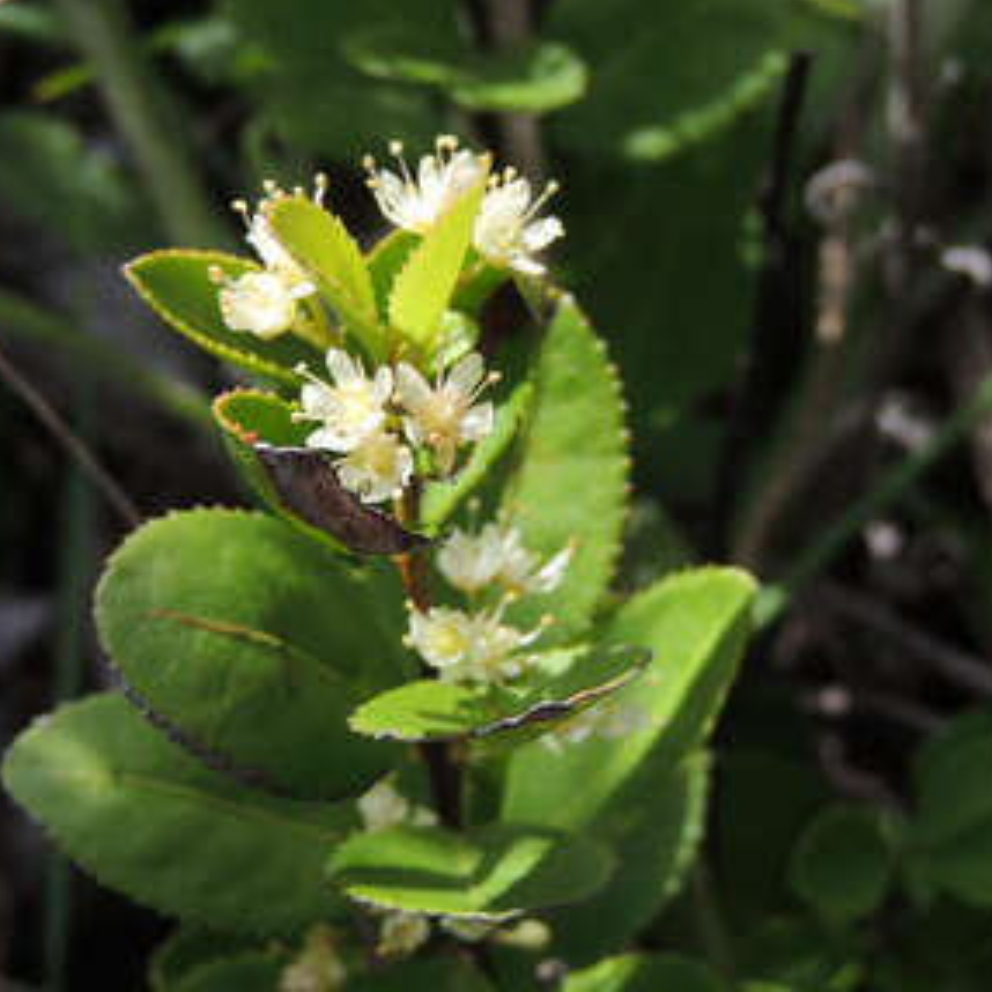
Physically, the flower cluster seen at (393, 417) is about 0.013 m in length.
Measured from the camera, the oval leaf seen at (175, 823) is 0.193 m away.
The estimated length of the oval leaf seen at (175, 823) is 0.028 m.
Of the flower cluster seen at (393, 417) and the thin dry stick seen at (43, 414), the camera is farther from the thin dry stick.
